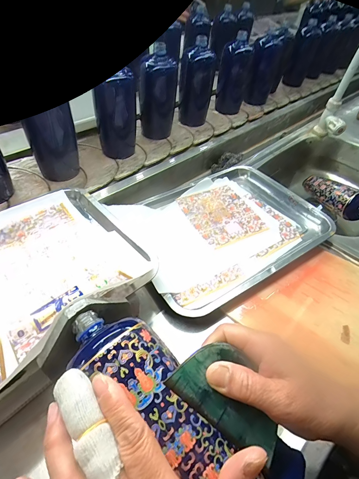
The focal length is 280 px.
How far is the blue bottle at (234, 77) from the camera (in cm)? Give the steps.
Edge pixels: (242, 30), (224, 114)
Real size ≈ 24.5 cm
Apparent size = √((242 - 224)² + (114 - 30)²) = 86 px
Distance = focal length · real size / apparent size = 280 · 24.5 / 86 = 79.8 cm
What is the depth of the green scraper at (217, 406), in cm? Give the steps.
Edge pixels: (173, 371), (272, 459)
Real size ≈ 10.2 cm
Apparent size = √((272 - 173)² + (459 - 371)²) = 132 px
Distance = focal length · real size / apparent size = 280 · 10.2 / 132 = 21.6 cm
